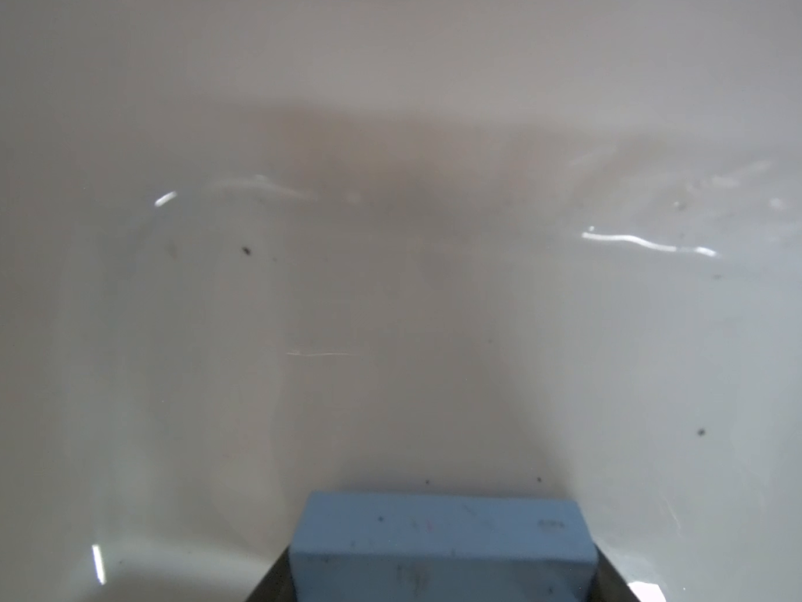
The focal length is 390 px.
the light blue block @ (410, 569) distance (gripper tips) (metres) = 0.02
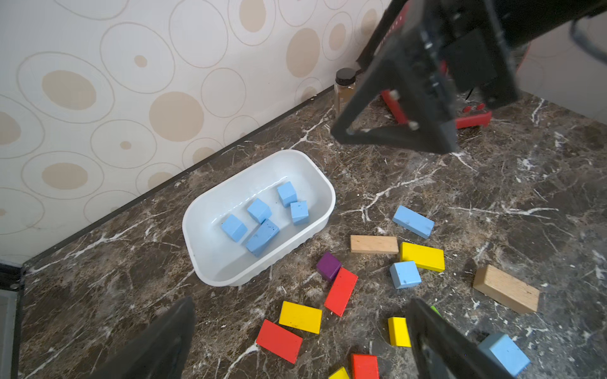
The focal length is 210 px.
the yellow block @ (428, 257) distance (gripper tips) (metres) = 0.31
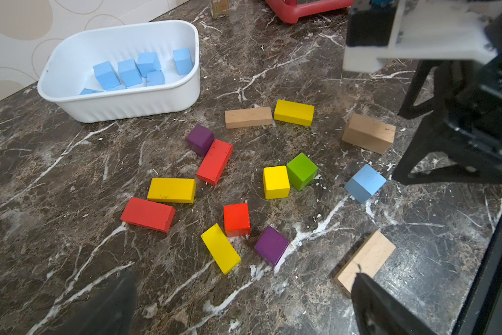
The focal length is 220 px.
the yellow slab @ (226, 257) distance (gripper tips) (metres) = 0.16
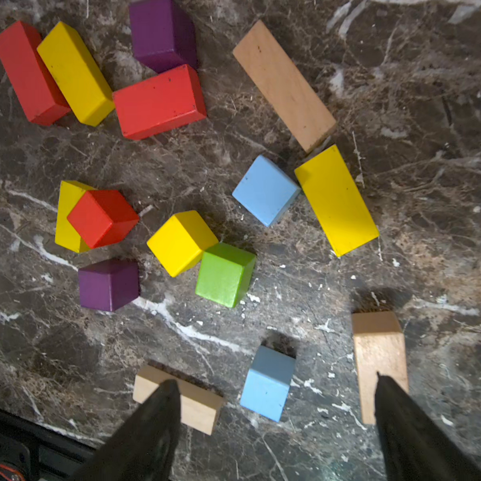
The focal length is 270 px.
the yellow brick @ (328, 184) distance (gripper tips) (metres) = 0.12
